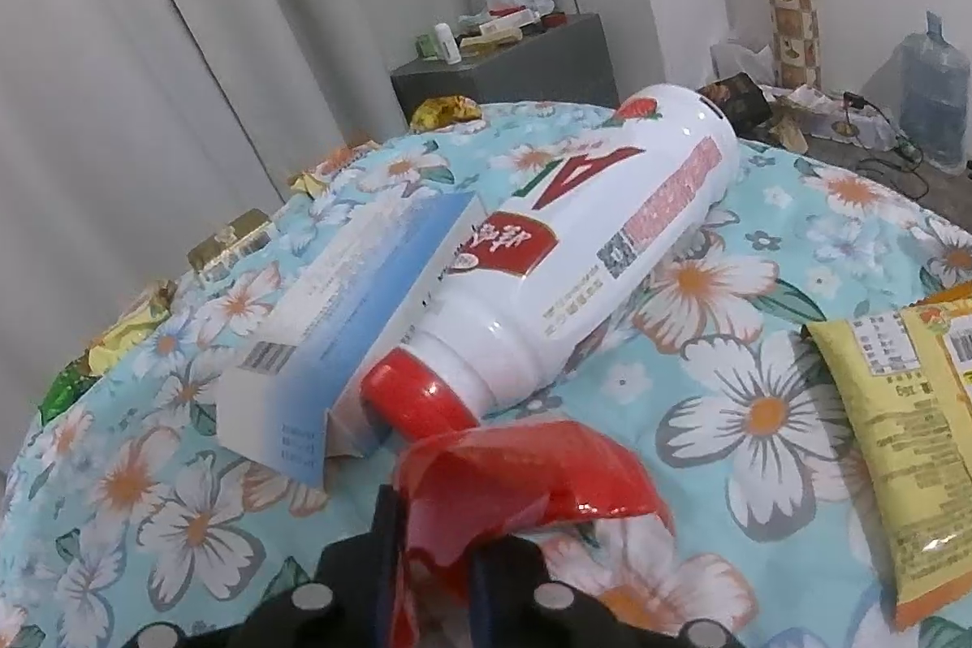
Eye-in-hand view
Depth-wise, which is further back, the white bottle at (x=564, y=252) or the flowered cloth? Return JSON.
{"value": "flowered cloth"}
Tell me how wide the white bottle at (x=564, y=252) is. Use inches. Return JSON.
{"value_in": 2.1}
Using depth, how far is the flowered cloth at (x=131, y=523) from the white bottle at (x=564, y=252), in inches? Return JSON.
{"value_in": 8.9}
